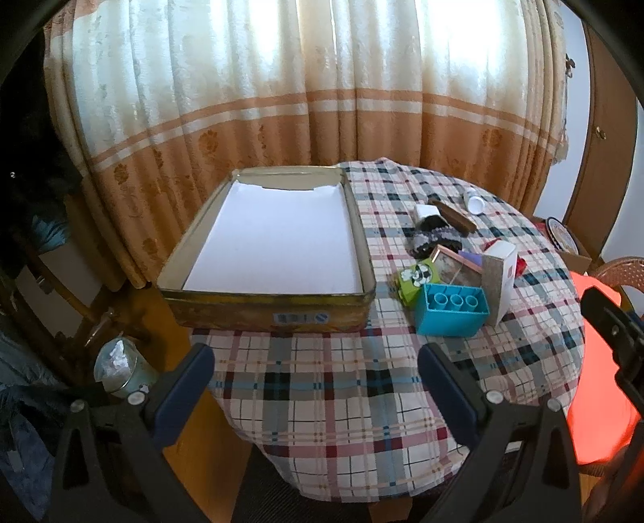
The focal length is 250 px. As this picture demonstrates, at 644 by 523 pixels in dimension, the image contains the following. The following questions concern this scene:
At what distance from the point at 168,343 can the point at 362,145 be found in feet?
3.376

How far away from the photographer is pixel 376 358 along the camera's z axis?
0.644ft

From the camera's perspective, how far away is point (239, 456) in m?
0.608

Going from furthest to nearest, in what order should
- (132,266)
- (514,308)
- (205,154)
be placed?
(132,266)
(205,154)
(514,308)

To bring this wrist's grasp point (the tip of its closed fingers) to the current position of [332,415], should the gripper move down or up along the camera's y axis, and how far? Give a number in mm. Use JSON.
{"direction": "down", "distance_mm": 68}

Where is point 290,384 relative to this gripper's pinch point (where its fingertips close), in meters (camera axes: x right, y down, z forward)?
(-0.019, 0.051, 0.049)

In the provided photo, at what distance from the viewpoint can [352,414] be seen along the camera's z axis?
158 mm

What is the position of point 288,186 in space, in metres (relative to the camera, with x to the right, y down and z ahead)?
(-0.046, -0.154, 0.408)

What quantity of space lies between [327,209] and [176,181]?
2.101ft

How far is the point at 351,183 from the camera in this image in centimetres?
43.8

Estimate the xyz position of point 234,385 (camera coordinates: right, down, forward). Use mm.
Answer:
(-65, 90, 180)

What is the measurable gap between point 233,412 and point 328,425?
0.074 meters

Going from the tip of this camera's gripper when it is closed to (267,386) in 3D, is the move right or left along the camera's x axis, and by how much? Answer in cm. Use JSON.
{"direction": "left", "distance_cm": 3.8}

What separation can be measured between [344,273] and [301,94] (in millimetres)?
549

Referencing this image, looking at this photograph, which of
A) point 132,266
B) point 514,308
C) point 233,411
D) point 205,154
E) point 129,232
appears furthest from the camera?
point 132,266

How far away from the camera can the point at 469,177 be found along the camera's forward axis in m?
0.709

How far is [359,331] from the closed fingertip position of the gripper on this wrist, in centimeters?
10.0

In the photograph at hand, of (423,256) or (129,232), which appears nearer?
(423,256)

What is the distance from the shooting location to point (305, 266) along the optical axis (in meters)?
0.271

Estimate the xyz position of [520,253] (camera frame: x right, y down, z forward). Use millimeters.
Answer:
(314, -33, 278)

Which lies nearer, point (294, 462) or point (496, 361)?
point (294, 462)

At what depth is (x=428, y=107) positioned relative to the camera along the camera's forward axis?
0.531 meters

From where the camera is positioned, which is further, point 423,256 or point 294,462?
point 423,256

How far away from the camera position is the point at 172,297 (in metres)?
0.187

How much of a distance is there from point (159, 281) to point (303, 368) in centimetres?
14.9

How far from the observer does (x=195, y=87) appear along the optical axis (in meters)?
0.493

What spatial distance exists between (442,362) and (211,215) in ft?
1.075
